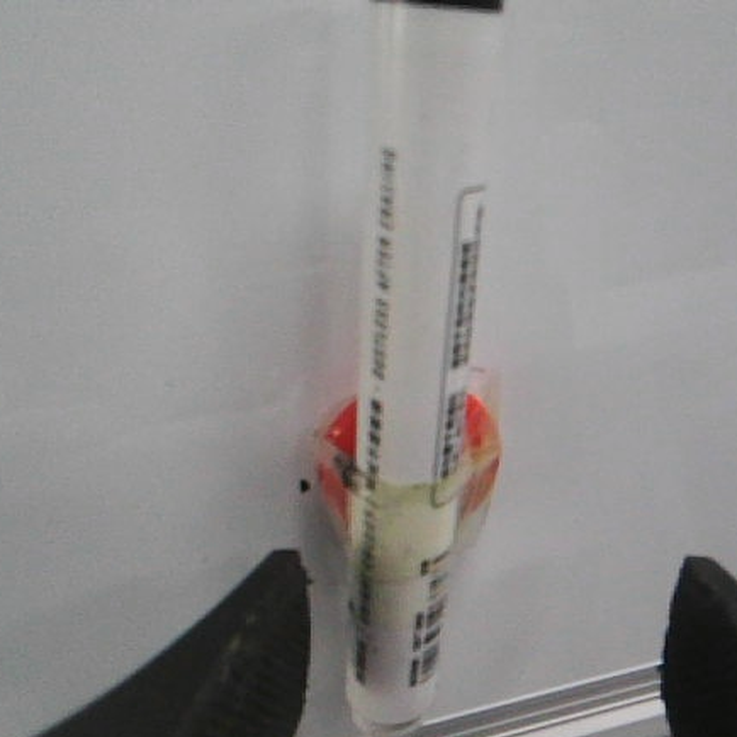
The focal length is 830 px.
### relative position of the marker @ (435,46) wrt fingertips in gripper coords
Left 0.006 m, then up 0.073 m, then forward 0.010 m

